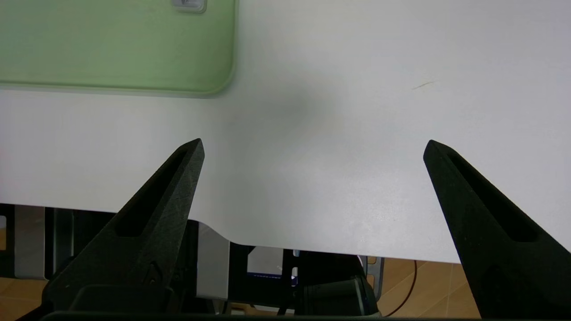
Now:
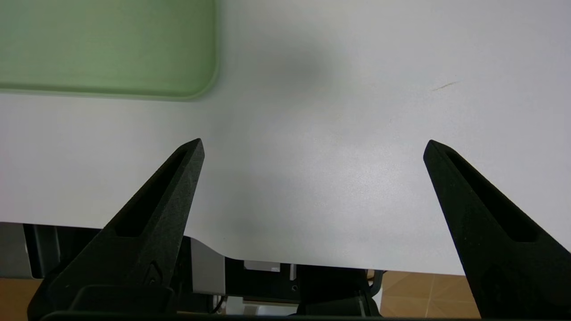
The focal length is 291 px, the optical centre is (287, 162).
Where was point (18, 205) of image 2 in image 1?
[51, 189]
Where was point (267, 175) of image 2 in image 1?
[271, 163]
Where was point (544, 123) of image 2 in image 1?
[514, 117]
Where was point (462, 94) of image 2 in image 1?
[440, 92]
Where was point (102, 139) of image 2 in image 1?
[131, 130]
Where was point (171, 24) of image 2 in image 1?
[198, 36]
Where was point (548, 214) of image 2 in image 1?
[530, 202]
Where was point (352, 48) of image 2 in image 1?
[344, 54]
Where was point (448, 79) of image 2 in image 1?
[427, 79]
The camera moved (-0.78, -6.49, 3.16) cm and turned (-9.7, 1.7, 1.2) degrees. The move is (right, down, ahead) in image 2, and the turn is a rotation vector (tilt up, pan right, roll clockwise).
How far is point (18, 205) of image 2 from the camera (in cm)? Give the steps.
Match in image 1: (51, 189)
Lens distortion: small
Corrected for the turn = (51, 189) rotated by (9.7, -1.7, -1.2) degrees = (37, 145)
Shift in y = 145 − 205 = -60 px
Pixels from centre = 145 − 162 = -17 px
Depth = (focal length × move down − pixels from centre × move ahead) ÷ shift = (291 × (-6.49) − (-17) × 3.16) ÷ (-60) = (-1888.59 − (-53.72)) ÷ (-60) = -1834.87 ÷ (-60) = 30.6 cm
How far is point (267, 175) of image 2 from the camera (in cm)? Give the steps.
Match in image 1: (271, 163)
Lens distortion: small
Corrected for the turn = (271, 163) rotated by (9.7, -1.7, -1.2) degrees = (262, 114)
Shift in y = 114 − 175 = -61 px
Pixels from centre = 114 − 162 = -48 px
Depth = (focal length × move down − pixels from centre × move ahead) ÷ shift = (291 × (-6.49) − (-48) × 3.16) ÷ (-61) = (-1888.59 − (-151.68)) ÷ (-61) = -1736.91 ÷ (-61) = 28.5 cm
